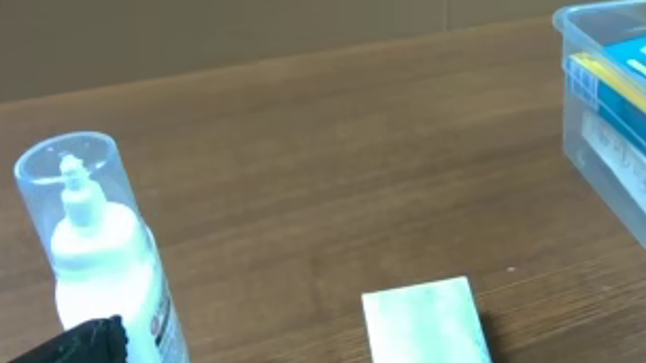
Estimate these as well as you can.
**Question:** What's the range from the camera to pixel (349, 56)? I need it in meters.
**Answer:** approximately 0.615 m

**Question:** Find the depth of pixel (185, 285). I need it in meters.
**Answer:** approximately 0.391 m

**Question:** How far are pixel (162, 126) and pixel (185, 285) from each other? I need it in meters.
**Answer:** approximately 0.185 m

**Question:** Would you say pixel (132, 79) is behind pixel (26, 166), depth-wise, from the camera's view? Answer yes or no.
**Answer:** yes

**Question:** what depth is pixel (460, 7) at
I need it in meters.
**Answer:** approximately 0.637 m

